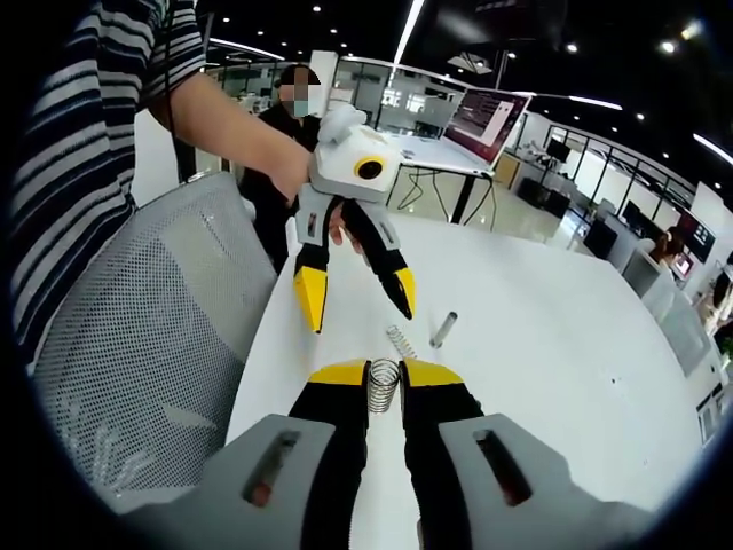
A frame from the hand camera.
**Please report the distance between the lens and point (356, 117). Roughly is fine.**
20 centimeters

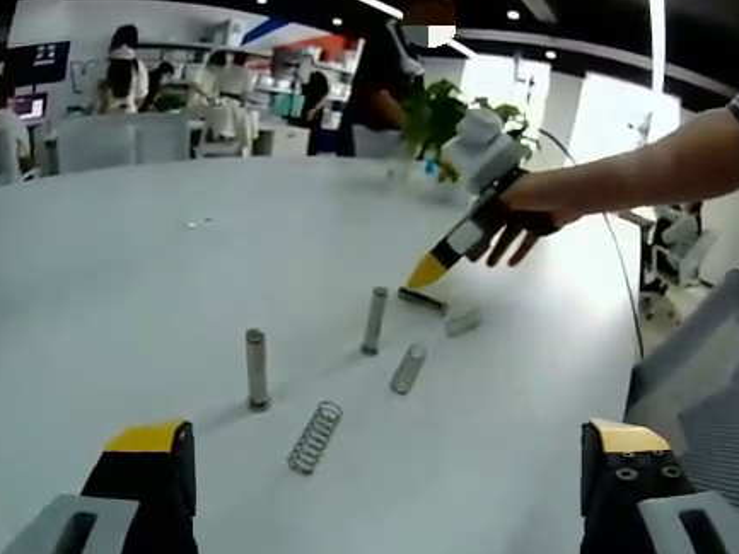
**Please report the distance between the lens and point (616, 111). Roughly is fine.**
302 centimeters

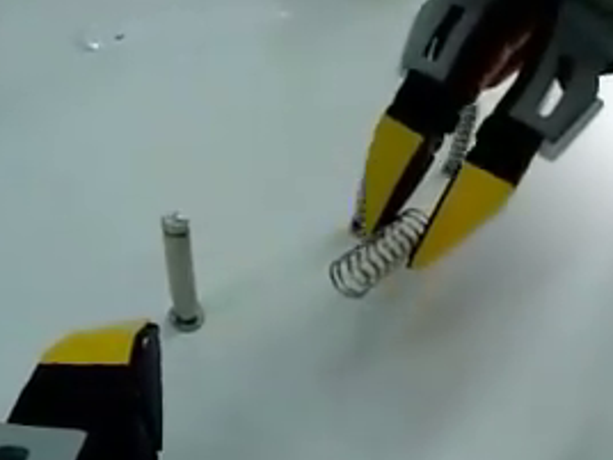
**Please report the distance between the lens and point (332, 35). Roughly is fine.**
58 centimeters

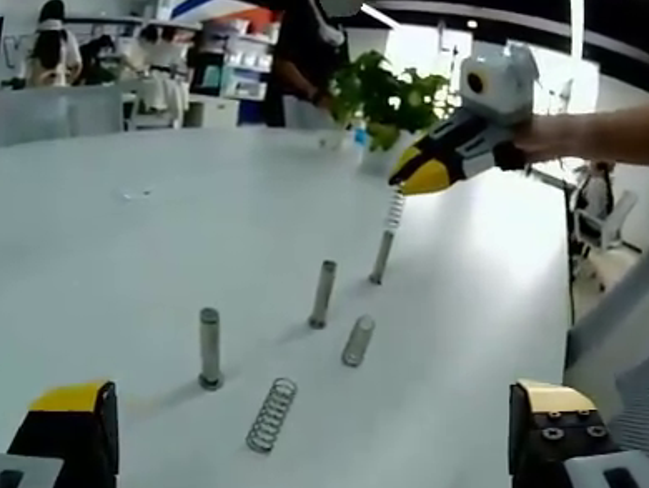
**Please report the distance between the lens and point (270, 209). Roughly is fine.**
53 centimeters

